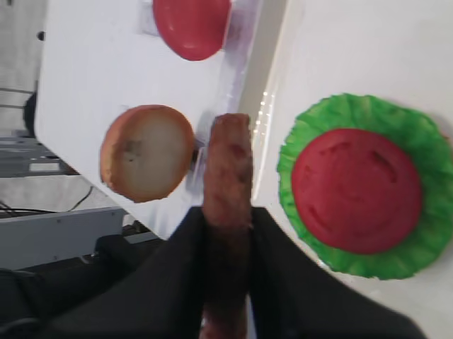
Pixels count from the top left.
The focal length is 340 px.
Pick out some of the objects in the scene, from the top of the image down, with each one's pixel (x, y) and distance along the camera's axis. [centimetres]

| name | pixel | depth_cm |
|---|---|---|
| red tomato slice | [195, 30] | 28.5 |
| green lettuce leaf | [414, 131] | 20.7 |
| bread bun | [146, 152] | 30.4 |
| red tomato slice | [355, 191] | 21.9 |

